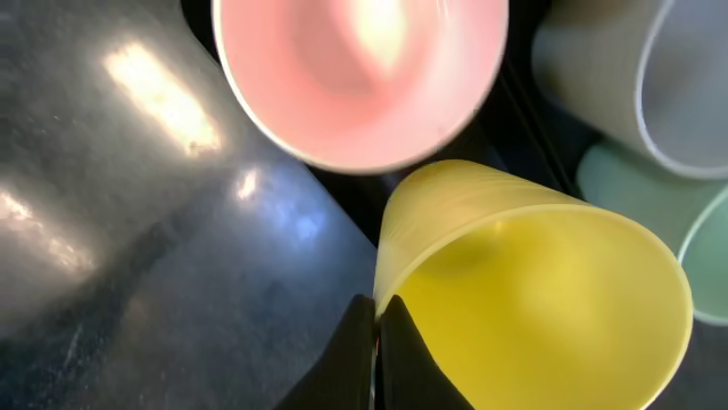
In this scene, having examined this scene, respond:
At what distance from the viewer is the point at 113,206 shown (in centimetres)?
21.3

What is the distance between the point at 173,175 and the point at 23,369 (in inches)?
6.95

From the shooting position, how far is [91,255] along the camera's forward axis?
0.724 feet

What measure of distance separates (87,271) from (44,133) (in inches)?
3.30

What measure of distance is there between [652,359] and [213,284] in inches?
8.75

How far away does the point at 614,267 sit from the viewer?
4.59 inches

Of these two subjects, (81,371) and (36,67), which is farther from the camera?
(81,371)

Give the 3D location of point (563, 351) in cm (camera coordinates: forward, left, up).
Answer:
(12.9, -7.3, -5.1)

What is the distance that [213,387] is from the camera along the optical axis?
265mm

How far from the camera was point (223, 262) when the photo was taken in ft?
0.764

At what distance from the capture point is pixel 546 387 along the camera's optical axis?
0.411 feet

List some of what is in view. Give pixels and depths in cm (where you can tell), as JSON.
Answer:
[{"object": "tilted yellow cup", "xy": [535, 297], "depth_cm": 14.4}, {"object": "pink cup", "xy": [358, 68]}]

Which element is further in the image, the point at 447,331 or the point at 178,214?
the point at 178,214

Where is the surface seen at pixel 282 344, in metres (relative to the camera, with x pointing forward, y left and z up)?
(0.258, 0.052, -0.097)

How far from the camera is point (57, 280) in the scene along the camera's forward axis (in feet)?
0.734

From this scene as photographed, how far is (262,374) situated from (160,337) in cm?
7.4

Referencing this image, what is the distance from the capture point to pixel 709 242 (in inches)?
7.22

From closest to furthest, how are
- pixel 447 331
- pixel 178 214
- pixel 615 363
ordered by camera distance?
pixel 615 363
pixel 447 331
pixel 178 214
